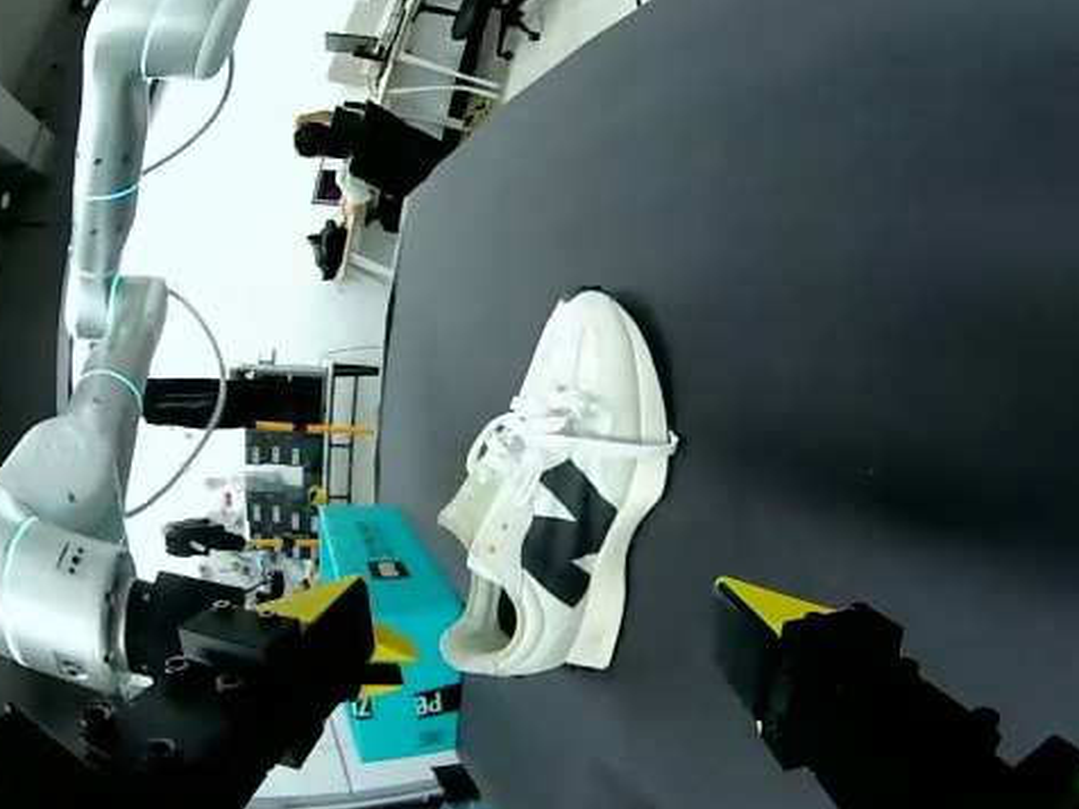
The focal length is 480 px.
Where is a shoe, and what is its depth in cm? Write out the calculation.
Location: (549, 508)
Endpoints: (466, 462), (644, 517)
Apparent span = √((644 − 466)² + (517 − 462)²) = 186 px
Real span ≈ 12.1 cm
Distance from the camera = focal length × real span / apparent span = 480 × 12.1 / 186 = 31.2 cm
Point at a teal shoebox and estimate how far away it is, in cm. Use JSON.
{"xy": [368, 542], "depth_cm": 72.2}
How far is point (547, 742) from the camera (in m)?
0.40
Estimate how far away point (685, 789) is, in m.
0.25
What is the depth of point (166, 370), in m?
2.50
